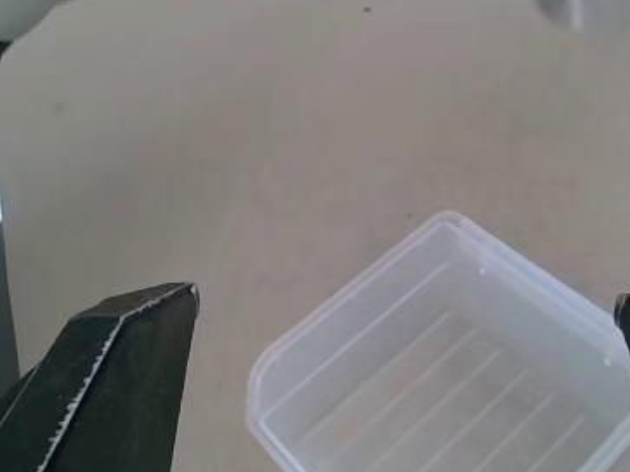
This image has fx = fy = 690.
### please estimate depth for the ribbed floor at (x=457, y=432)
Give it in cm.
24.2 centimetres

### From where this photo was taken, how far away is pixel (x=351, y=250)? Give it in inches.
12.1 inches

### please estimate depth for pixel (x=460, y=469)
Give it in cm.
23.3 centimetres

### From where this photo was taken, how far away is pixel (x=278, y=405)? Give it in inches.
10.1 inches

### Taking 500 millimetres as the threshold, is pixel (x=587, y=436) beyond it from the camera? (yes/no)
no

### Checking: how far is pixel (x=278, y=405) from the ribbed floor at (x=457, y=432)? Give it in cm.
6.6 centimetres

